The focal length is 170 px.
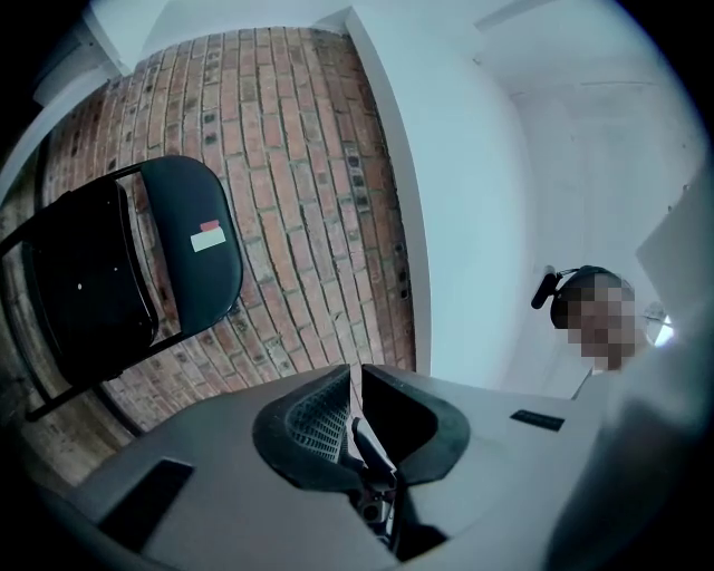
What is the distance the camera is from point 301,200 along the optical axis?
42.2 centimetres

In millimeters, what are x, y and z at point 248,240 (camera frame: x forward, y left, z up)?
(383, 275, 105)

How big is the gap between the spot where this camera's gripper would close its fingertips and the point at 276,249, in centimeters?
40.3

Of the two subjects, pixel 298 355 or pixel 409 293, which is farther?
pixel 409 293

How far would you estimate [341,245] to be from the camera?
1.637 feet

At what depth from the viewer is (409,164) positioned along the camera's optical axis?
15.87 inches

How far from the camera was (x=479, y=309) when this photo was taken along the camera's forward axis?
0.703m

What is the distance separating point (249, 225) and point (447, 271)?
612 mm

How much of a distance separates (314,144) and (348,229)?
274mm

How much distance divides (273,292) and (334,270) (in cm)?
18.5

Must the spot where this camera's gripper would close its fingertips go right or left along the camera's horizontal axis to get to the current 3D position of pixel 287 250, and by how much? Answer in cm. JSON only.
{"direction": "left", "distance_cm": 19.2}

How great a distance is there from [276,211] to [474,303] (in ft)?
2.767

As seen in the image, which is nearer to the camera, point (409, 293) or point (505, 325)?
point (409, 293)

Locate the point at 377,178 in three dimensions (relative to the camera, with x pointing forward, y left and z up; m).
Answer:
(0.505, -0.073, 0.339)

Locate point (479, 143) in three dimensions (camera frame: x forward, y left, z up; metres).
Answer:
(0.501, -0.529, 0.593)

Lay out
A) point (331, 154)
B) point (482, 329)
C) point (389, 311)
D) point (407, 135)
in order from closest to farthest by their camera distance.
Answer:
point (407, 135)
point (331, 154)
point (389, 311)
point (482, 329)

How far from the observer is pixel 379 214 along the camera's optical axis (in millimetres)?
534

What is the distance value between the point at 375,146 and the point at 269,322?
654 mm

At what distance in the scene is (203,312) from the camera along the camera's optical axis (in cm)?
30.7

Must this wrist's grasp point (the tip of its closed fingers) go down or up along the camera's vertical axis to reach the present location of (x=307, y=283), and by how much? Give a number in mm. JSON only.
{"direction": "up", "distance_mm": 46}

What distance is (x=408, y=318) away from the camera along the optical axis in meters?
0.688

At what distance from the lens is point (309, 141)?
39.1cm

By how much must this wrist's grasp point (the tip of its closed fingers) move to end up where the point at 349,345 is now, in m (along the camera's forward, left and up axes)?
(0.471, 0.029, -0.176)

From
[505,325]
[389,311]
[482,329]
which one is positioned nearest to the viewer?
[389,311]

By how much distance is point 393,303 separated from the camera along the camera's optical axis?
63.3 centimetres

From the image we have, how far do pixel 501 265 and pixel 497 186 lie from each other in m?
0.415

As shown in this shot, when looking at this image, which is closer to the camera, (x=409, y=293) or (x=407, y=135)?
(x=407, y=135)
